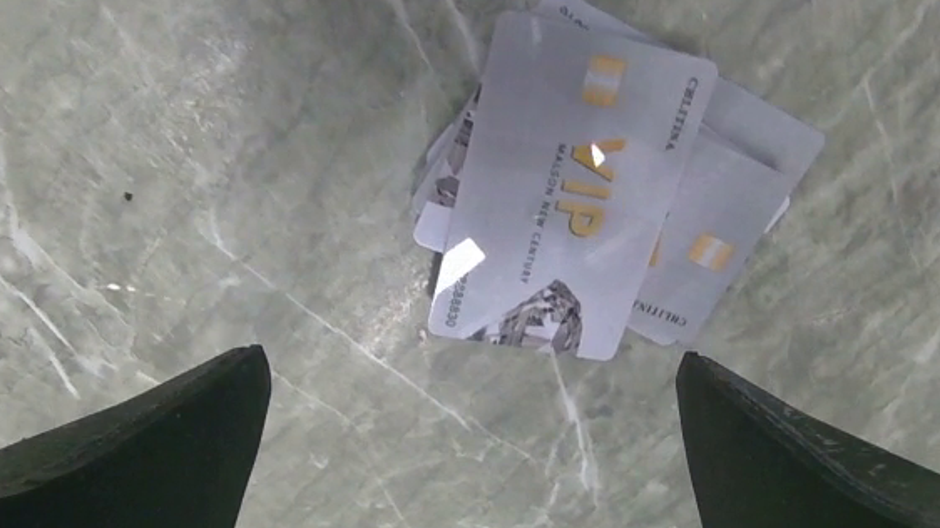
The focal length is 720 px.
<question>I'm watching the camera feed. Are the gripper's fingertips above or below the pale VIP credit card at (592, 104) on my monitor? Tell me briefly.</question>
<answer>The gripper's fingertips appear below the pale VIP credit card at (592, 104) in the image.</answer>
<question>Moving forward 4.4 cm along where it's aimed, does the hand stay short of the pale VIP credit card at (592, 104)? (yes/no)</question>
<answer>yes</answer>
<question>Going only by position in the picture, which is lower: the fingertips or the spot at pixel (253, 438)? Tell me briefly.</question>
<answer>The spot at pixel (253, 438) is lower in the picture.</answer>
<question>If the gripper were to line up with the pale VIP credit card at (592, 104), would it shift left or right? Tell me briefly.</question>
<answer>My answer: right.</answer>
